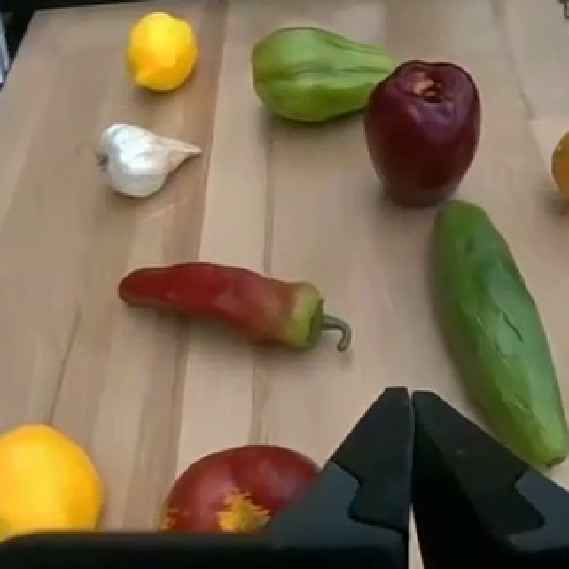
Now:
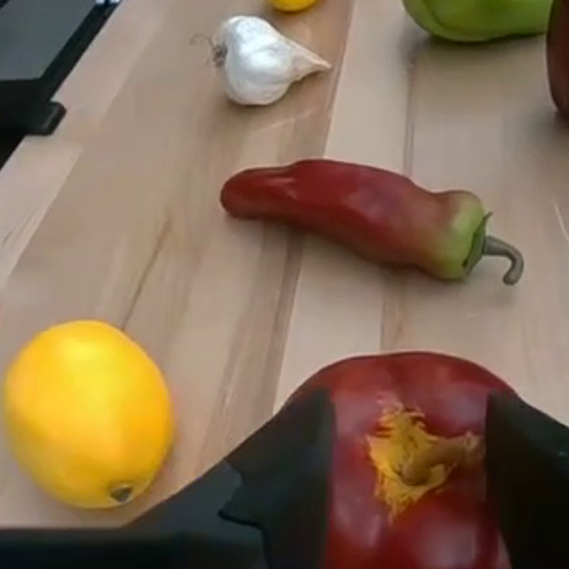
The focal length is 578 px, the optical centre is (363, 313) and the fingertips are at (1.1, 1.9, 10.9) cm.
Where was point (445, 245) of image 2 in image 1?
[291, 330]
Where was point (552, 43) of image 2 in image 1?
[368, 143]
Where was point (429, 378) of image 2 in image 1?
[256, 468]
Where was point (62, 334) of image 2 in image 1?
[9, 443]
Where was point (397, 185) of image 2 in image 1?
[255, 282]
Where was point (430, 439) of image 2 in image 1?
[256, 509]
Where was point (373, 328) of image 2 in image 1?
[246, 394]
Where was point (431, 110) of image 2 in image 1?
[286, 186]
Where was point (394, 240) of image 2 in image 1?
[254, 328]
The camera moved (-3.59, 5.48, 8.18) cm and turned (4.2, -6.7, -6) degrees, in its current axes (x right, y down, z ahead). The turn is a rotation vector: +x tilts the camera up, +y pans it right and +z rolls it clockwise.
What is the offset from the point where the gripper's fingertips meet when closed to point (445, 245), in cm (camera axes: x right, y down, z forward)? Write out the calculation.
In image 1: (291, 330)
Lens distortion: small
With the camera's turn undone = (291, 330) rotated by (-4.2, 6.7, 6) degrees = (355, 368)
Disparity in y = 368 - 245 = 123 px
Pixels from centre = 368 - 313 = 55 px
Depth = (focal length × move down - pixels from centre × move ahead) / disparity = (578 × 5.48 - 55 × 8.18) / 123 = (3167.44 - 449.9) / 123 = 2717.54 / 123 = 22.1 cm
Right of the camera = (x - centre x) × depth / focal length = (445 - 363) × 22.1 / 578 = 3.1 cm
Down from the camera = (y - centre y) × depth / focal length = (245 - 313) × 22.1 / 578 = -2.6 cm
Offset = (right, down, depth) - fingertips = (3.1, -2.6, 22.1) - (1.1, 1.9, 10.9) = (2.0, -4.5, 11.2) cm
Between the fingers? no
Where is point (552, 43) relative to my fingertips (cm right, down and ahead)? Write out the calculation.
In image 1: (368, 143)
Lens distortion: small
With the camera's turn undone = (368, 143) rotated by (-4.2, 6.7, 6) degrees = (451, 192)
Disparity in y = 192 - 43 = 149 px
Pixels from centre = 192 - 313 = -121 px
Depth = (focal length × move down - pixels from centre × move ahead) / disparity = (578 × 5.48 - (-121) × 8.18) / 149 = (3167.44 - (-989.78)) / 149 = 4157.22 / 149 = 27.9 cm
Right of the camera ≈ 9.2 cm
Down from the camera ≈ -13.2 cm
Offset = (right, down, depth) - fingertips = (9.2, -13.2, 27.9) - (1.1, 1.9, 10.9) = (8.1, -15.1, 17.0) cm
Between the fingers? no
